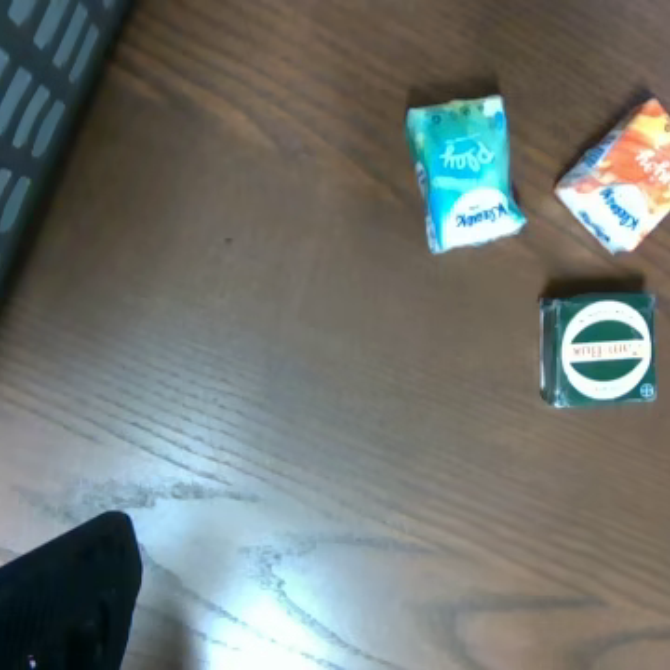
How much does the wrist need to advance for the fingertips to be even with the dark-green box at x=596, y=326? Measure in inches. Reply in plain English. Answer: Projected onto the approach axis, the distance from the fingertips to the dark-green box comes to 9.4 inches.
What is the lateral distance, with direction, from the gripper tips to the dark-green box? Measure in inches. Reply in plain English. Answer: The arm's lateral step to align the jaws with the dark-green box is 3.8 inches right.
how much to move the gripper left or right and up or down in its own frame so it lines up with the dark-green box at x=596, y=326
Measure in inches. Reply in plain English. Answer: The in-plane displacement from the gripper axis to the dark-green box at x=596, y=326 amounts to 3.8 inches right and 2.9 inches down.
